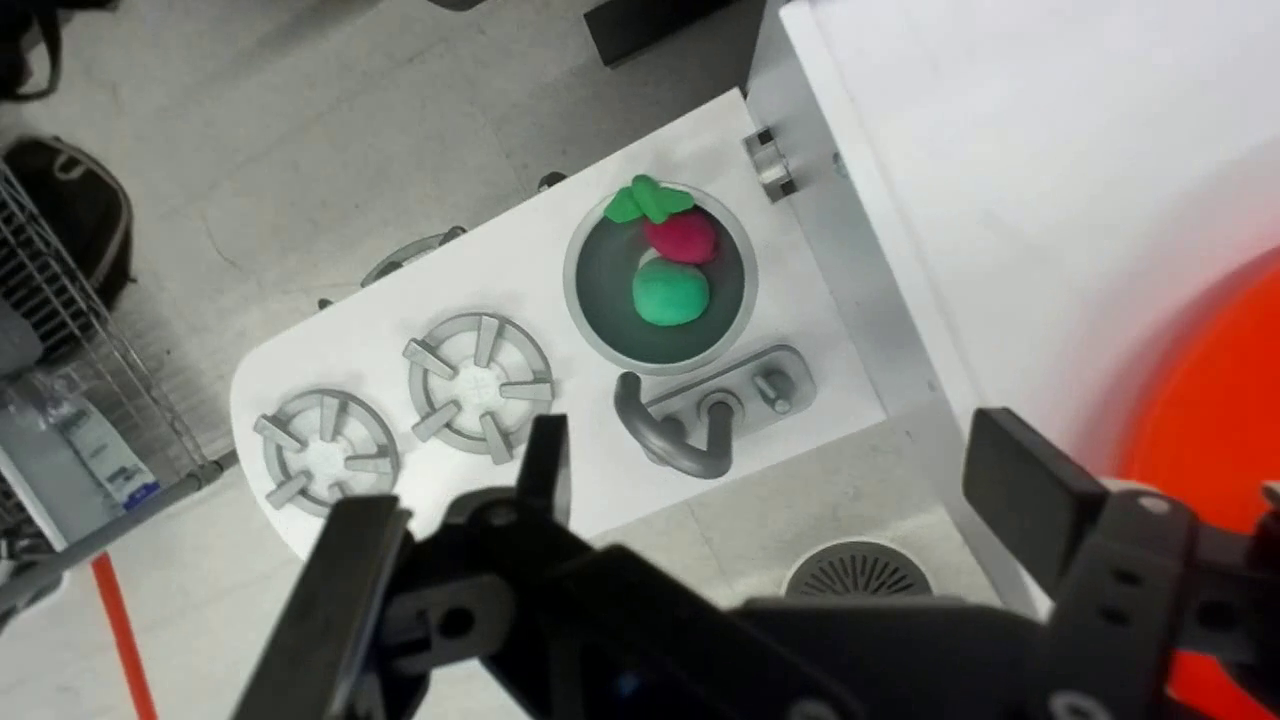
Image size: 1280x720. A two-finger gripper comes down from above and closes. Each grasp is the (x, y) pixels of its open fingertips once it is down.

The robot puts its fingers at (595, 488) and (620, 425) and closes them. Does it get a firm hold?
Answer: No

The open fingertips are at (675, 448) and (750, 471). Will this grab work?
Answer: No

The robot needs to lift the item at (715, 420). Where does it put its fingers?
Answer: [[662, 474], [691, 402]]

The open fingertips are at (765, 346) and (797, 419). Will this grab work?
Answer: Yes

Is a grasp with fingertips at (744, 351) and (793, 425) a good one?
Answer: Yes

